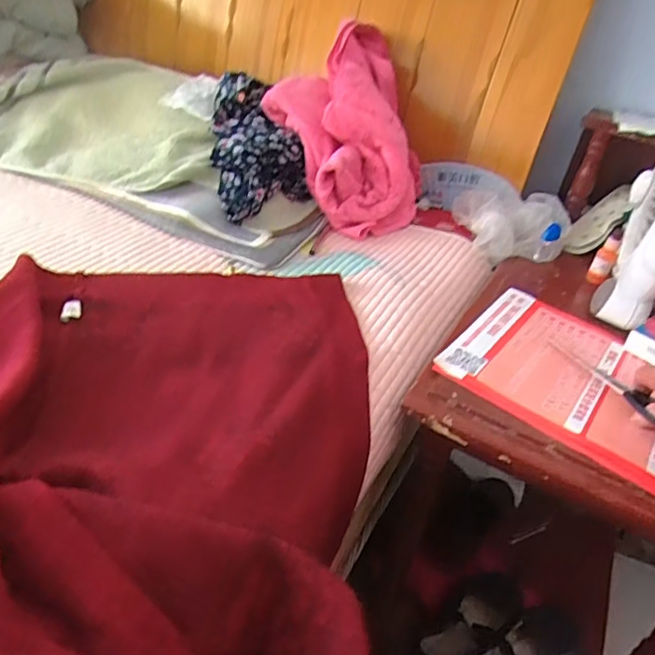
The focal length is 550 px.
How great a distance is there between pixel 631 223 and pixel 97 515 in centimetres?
64.0

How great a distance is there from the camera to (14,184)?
29.69 inches

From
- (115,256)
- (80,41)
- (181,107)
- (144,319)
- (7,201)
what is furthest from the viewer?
(80,41)

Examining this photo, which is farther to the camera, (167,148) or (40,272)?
(167,148)

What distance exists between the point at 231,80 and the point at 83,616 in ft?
2.47

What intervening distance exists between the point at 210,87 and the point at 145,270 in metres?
0.42

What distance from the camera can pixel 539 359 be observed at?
1.847 ft

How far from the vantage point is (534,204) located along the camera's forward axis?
0.79 metres

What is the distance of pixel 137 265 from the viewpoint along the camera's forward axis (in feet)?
2.08

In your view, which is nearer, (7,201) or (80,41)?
(7,201)

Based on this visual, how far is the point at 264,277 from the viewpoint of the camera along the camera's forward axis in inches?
25.34

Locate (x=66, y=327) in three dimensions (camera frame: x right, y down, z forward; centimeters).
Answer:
(-24.5, 0.0, 51.6)

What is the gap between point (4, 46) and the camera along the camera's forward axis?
1.02 meters

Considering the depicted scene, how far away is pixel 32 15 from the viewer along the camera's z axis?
1016 mm

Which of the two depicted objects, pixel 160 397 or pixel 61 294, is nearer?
pixel 160 397

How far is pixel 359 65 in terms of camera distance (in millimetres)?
800

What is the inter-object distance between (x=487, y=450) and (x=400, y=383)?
0.348 ft

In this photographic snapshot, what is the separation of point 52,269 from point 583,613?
0.81 m

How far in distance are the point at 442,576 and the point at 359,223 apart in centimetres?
52.1

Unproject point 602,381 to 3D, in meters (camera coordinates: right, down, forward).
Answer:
(0.270, 0.053, 0.540)

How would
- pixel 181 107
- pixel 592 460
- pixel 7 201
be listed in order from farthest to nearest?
pixel 181 107
pixel 7 201
pixel 592 460

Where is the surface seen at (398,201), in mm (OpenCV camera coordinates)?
(101, -178, 776)

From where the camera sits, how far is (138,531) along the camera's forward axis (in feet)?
1.07
